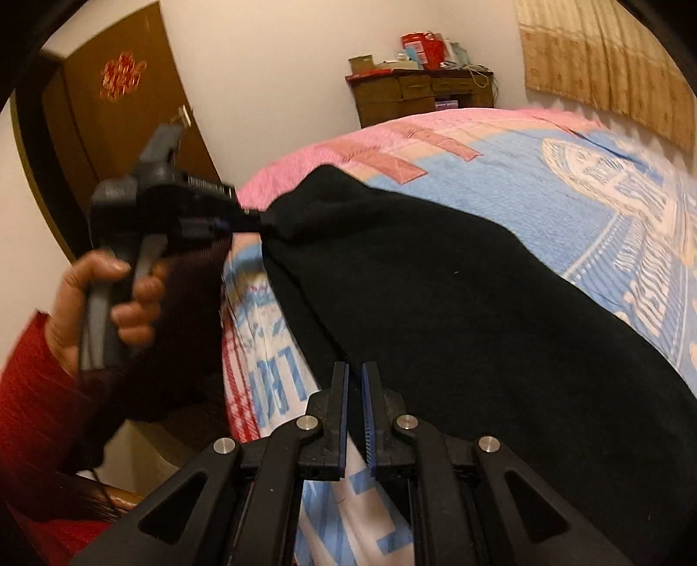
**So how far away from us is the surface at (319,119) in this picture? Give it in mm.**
Maybe 1760 millimeters.

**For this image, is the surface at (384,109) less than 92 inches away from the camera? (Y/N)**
Y

